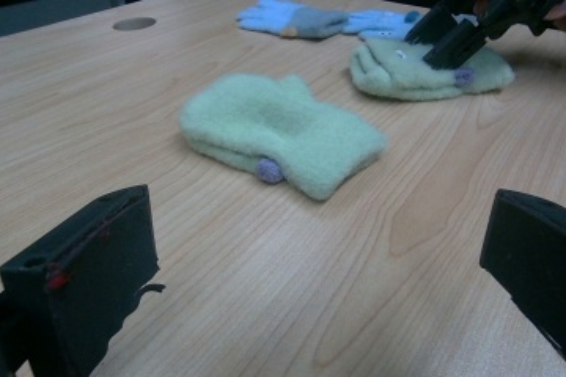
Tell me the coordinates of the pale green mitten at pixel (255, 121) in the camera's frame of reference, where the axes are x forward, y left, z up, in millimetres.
196, 18, 39
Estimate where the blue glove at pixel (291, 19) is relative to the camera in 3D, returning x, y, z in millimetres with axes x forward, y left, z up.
363, -6, 181
